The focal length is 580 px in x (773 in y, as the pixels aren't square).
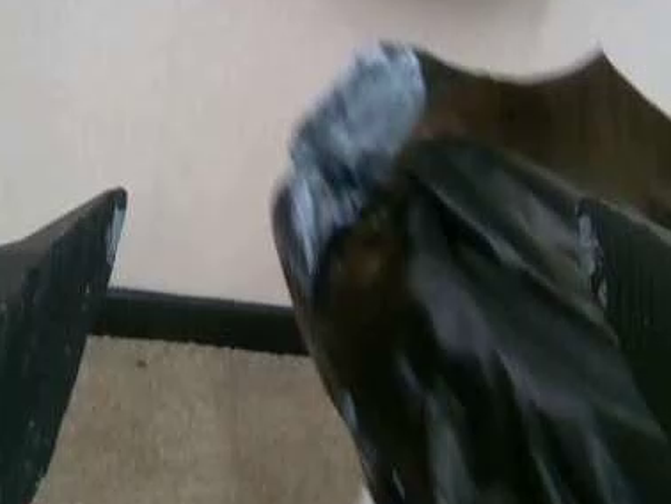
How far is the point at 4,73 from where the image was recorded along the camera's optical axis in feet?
1.64

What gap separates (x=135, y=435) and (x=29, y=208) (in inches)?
8.03

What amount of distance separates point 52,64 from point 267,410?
352 millimetres

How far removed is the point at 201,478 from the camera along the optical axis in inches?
22.71

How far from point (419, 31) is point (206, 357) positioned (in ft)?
1.19

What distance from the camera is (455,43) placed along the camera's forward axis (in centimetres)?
57.9

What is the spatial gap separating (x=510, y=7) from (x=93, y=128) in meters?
0.42

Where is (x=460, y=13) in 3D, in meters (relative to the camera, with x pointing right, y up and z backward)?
(0.123, 0.177, -0.566)

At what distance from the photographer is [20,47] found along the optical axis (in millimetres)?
495

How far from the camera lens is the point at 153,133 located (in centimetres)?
55.7

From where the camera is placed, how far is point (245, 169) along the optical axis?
595mm

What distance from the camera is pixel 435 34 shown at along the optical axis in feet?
1.87

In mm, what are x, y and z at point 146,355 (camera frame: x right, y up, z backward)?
(-214, -88, -645)

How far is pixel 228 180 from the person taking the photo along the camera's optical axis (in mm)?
595

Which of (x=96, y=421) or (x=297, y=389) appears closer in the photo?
(x=96, y=421)

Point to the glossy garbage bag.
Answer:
(536, 368)
